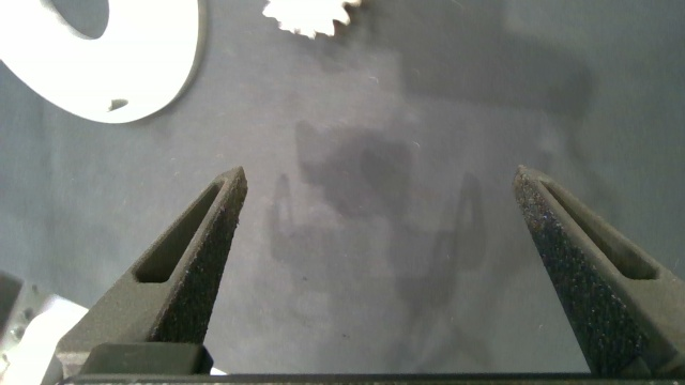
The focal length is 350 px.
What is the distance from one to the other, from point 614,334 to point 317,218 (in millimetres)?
160

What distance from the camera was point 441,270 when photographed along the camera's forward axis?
0.214 metres

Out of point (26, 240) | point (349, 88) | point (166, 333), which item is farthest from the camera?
point (26, 240)

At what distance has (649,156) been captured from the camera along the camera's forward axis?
0.159m

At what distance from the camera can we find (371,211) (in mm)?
204

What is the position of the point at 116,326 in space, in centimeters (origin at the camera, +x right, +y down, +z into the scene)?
(-4.5, 2.6, 6.7)

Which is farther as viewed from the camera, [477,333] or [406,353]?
[406,353]

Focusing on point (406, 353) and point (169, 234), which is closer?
point (169, 234)

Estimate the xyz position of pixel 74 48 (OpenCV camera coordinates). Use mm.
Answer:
(-150, -79, 190)

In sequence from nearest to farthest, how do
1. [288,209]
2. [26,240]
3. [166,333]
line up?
1. [166,333]
2. [288,209]
3. [26,240]

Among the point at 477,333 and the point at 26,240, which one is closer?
the point at 477,333

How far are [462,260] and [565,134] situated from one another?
88 mm

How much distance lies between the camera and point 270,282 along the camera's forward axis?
0.250 m

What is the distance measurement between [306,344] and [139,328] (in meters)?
0.229

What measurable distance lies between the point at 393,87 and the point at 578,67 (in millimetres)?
80

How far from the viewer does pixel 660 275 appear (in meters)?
0.077

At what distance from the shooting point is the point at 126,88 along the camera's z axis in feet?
0.628

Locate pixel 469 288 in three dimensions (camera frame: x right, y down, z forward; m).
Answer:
(0.076, 0.060, 0.216)

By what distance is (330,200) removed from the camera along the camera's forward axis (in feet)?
0.679

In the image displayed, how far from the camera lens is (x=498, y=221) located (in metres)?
0.191

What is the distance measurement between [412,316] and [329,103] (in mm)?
152

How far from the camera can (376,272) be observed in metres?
0.225

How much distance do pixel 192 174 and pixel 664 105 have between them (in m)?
0.246
